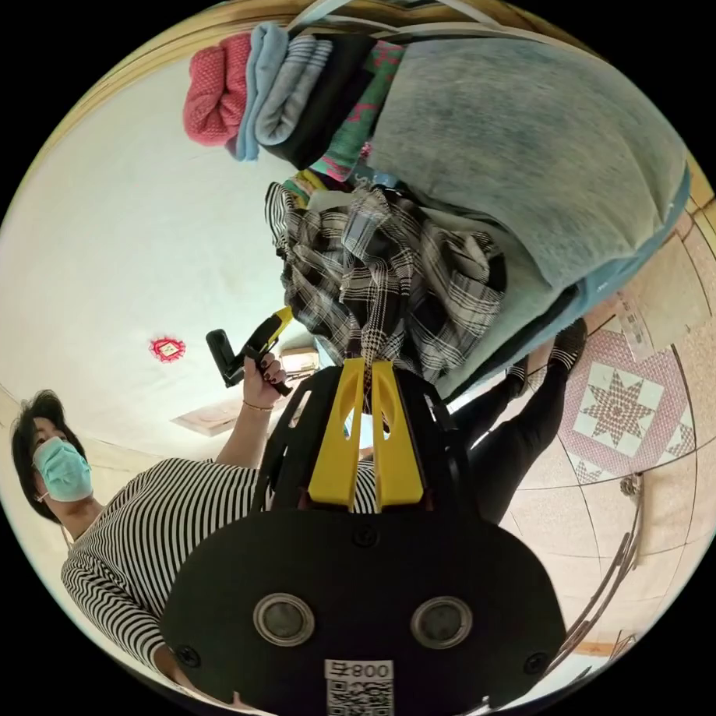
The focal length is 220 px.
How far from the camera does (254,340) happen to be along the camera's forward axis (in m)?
0.352

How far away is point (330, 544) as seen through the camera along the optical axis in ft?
0.132

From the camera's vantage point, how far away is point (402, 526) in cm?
4.4

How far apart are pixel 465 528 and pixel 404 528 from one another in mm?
16

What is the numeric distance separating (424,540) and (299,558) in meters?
0.030

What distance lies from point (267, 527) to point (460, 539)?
4.9 cm

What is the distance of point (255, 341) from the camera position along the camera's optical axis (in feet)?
1.155

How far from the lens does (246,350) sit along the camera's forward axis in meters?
0.351

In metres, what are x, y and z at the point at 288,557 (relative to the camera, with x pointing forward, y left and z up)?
(0.037, 0.017, -0.046)

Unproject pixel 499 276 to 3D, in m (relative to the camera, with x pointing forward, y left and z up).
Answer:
(0.094, -0.072, 0.042)

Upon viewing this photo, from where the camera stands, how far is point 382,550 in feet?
0.128

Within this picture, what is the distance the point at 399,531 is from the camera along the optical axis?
4.3cm

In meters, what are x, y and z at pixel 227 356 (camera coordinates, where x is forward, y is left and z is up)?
(0.367, 0.245, 0.005)

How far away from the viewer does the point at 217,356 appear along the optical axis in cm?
35.4

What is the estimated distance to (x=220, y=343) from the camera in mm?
356
